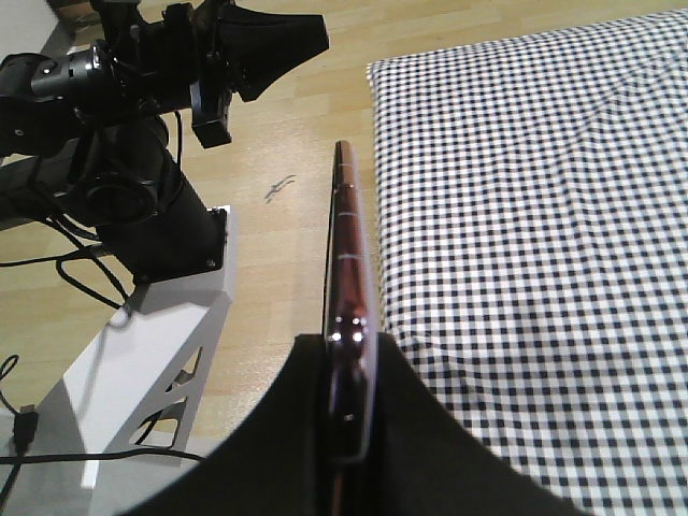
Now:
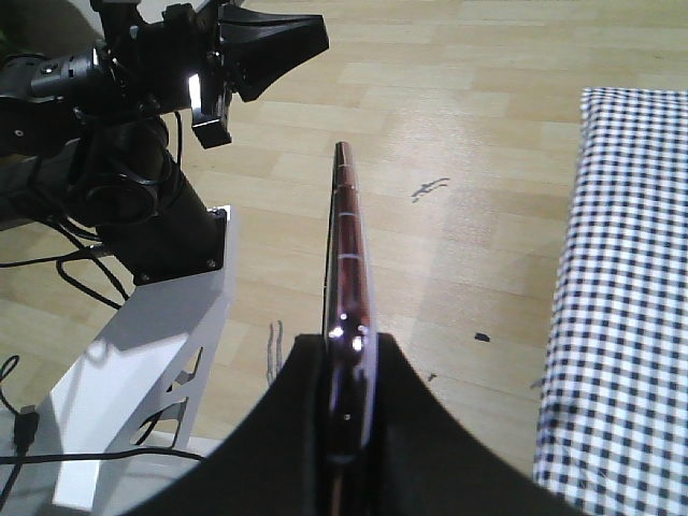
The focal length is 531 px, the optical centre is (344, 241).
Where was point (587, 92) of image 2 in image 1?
[369, 66]
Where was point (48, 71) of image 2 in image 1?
moved
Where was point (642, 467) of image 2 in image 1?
[452, 324]
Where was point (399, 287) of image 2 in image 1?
[270, 279]
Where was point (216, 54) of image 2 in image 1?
moved
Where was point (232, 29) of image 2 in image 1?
moved
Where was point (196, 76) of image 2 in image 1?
moved
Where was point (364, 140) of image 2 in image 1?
[210, 160]
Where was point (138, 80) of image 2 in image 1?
moved
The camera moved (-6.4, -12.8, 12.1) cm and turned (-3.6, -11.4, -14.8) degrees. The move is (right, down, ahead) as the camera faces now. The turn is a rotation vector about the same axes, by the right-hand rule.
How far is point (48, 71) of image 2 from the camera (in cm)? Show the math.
Same point in image 1: it moved, so can't triangulate
Estimated depth ~ 37.4 cm
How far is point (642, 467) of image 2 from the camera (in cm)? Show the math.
Same point in image 1: (452, 324)
Lens distortion: small
Corrected for the turn = (452, 324) rotated by (3.6, 11.4, 14.8) degrees = (543, 334)
Parallax in y = 334 - 467 = -133 px
Pixels from centre = 334 - 241 = 93 px
Depth = (focal length * move down - pixels from centre * move ahead) / parallax = (531 * (-12.8) - 93 * 12.1) / (-133) = (-6796.8 - 1125.3) / (-133) = -7922.1 / (-133) = 59.6 cm
